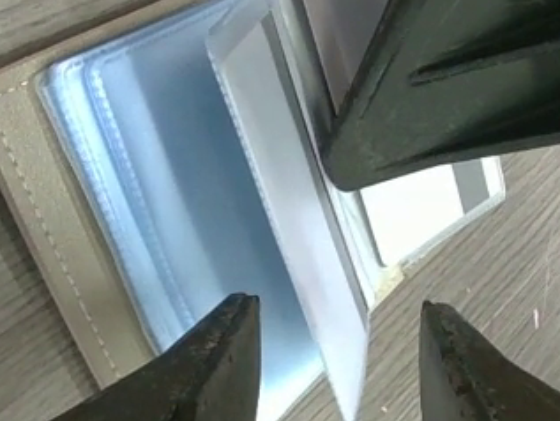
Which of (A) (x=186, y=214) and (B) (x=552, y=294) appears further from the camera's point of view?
(B) (x=552, y=294)

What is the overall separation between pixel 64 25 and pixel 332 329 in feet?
0.315

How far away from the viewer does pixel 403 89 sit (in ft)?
0.594

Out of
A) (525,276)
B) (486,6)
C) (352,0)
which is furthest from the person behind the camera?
(525,276)

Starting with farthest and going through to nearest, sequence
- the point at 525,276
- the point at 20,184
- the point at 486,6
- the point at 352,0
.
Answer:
the point at 525,276
the point at 352,0
the point at 486,6
the point at 20,184

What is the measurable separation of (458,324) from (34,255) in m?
0.082

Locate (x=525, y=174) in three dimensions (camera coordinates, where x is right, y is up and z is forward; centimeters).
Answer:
(9.6, 1.4, 29.1)

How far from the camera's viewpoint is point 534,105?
0.591 ft

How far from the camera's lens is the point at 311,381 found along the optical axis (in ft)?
0.648

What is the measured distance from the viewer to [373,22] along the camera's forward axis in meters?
0.210

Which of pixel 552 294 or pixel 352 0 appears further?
pixel 552 294

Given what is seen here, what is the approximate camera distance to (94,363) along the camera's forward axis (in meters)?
0.162

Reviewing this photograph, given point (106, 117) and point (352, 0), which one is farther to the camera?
point (352, 0)

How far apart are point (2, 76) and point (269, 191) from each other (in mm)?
59

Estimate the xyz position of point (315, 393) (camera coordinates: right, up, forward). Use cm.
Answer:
(1.0, -5.1, 21.3)

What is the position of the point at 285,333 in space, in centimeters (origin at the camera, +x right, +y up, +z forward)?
(0.2, -3.0, 18.9)

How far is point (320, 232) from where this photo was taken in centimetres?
19.4

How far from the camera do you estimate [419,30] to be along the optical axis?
173mm

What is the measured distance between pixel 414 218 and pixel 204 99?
8.7 cm

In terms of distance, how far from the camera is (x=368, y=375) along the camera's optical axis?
228 mm

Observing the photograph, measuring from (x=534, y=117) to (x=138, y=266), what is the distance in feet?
0.325

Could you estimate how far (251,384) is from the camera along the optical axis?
0.444 feet

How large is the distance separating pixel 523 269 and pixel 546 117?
0.126m
